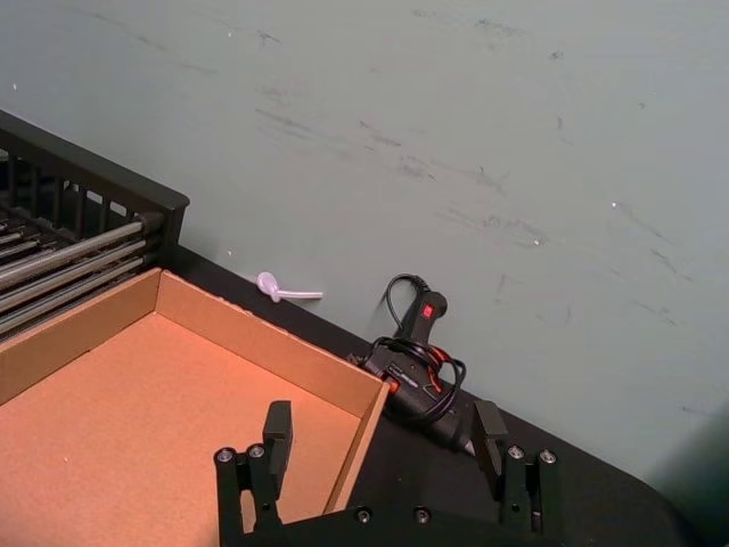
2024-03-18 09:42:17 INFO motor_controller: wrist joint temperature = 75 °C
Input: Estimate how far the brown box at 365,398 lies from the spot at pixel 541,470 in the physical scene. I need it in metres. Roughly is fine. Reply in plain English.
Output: Roughly 0.20 metres in a straight line.
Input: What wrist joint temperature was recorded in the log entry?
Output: The recorded wrist joint temperature was 75 °C.
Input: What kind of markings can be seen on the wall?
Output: Dark scuffs and scratches
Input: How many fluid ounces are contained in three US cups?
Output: Three US cups contain 24 US fluid ounces.
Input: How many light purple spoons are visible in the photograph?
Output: One spoon
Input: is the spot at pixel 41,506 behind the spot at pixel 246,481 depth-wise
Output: yes
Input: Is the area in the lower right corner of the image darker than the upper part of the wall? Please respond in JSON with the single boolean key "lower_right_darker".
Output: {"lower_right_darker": true}
